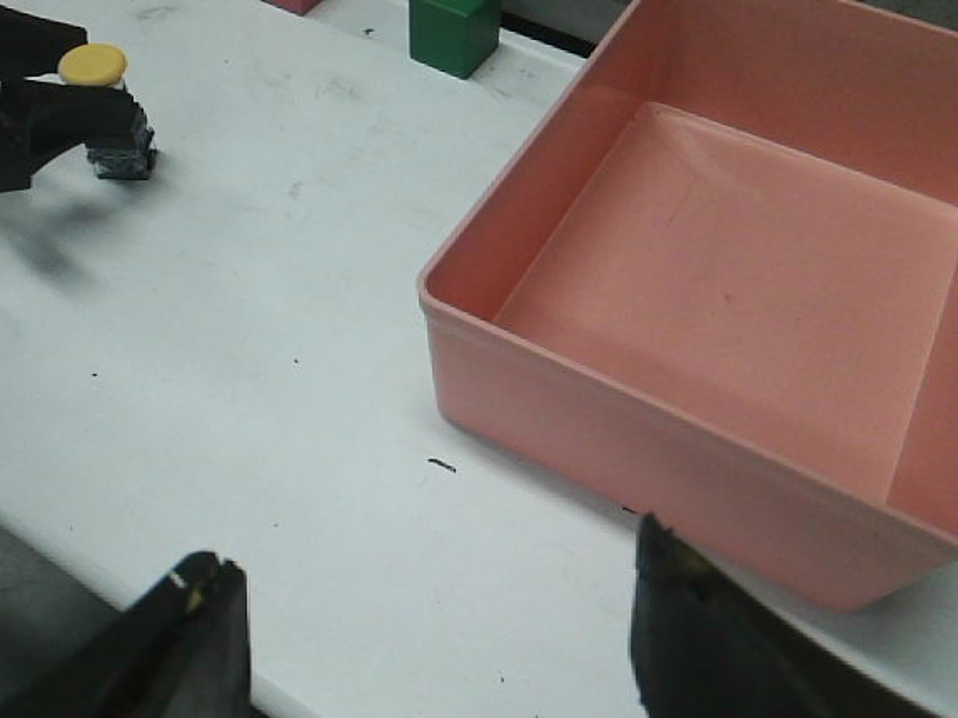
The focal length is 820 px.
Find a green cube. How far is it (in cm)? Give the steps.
Position in the image: (451, 32)
Edges: (411, 39), (498, 39)
Size in the image = 498 - 411 = 87 px
Real size ~ 6.2 cm
Depth = focal length * real size / size in the image = 820 * 6.2 / 87 = 58.4 cm
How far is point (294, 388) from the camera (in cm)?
44.1
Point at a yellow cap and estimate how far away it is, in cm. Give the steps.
Position in the image: (92, 65)
Edges: (59, 65), (127, 65)
Size in the image = 127 - 59 = 68 px
Real size ~ 3.8 cm
Depth = focal length * real size / size in the image = 820 * 3.8 / 68 = 45.8 cm
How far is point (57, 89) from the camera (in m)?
0.447
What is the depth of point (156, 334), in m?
0.459
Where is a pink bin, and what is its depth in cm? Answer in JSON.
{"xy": [693, 304], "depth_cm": 47.2}
